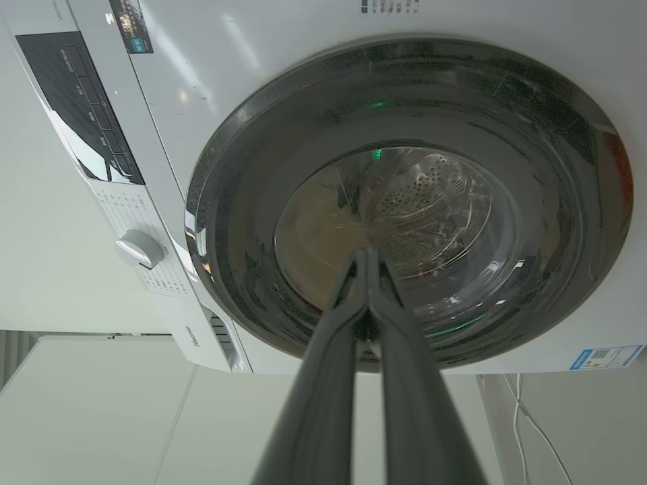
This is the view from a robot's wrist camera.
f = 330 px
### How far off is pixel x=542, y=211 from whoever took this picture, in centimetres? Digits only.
33.5

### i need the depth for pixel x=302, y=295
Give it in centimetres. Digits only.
47.9

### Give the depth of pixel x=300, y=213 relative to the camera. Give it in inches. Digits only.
16.0

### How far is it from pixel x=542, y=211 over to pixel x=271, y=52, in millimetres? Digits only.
316

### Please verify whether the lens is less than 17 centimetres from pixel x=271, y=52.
no

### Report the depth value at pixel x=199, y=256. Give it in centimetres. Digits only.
39.1

